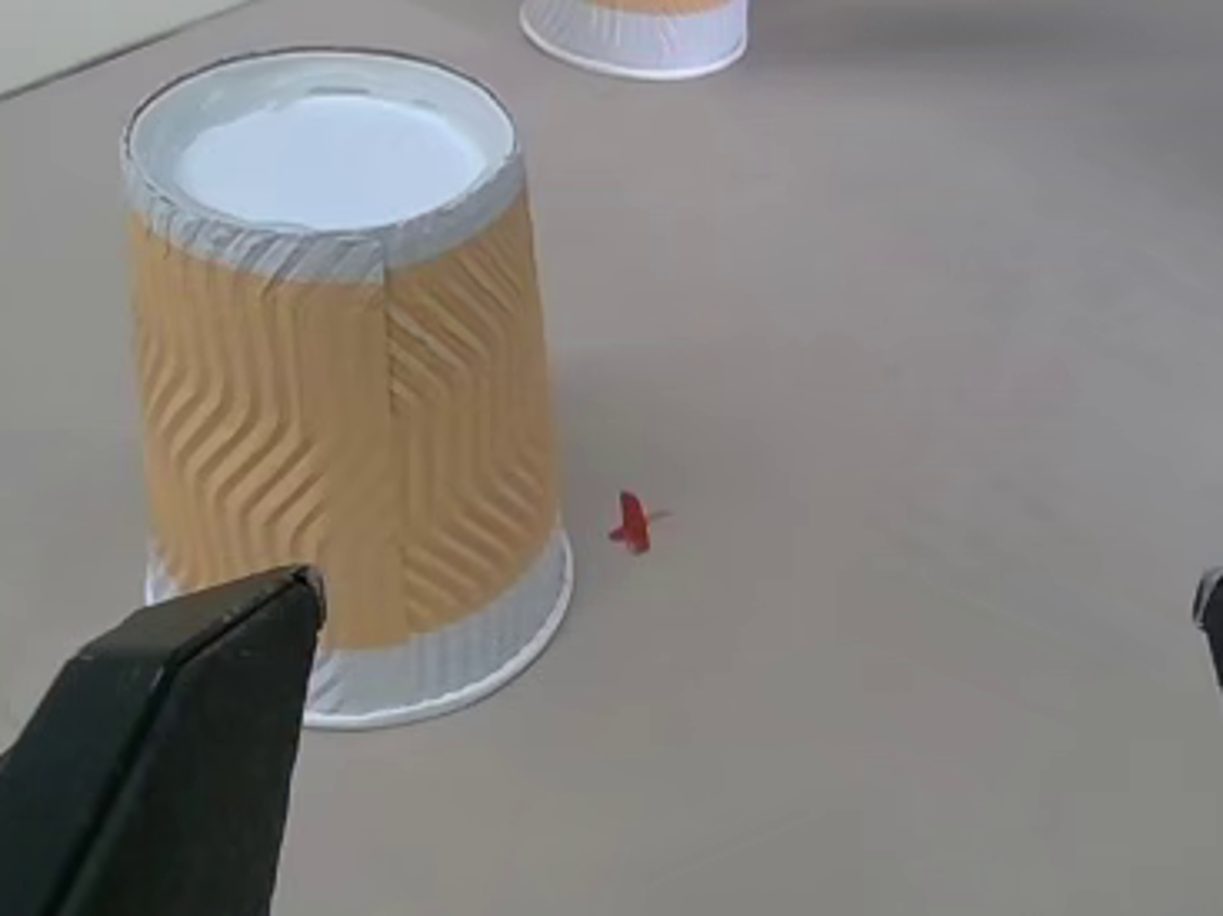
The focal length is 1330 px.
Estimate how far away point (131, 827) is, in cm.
6.7
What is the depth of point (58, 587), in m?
0.226
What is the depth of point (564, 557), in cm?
23.8
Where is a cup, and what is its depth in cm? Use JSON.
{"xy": [334, 274], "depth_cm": 16.7}
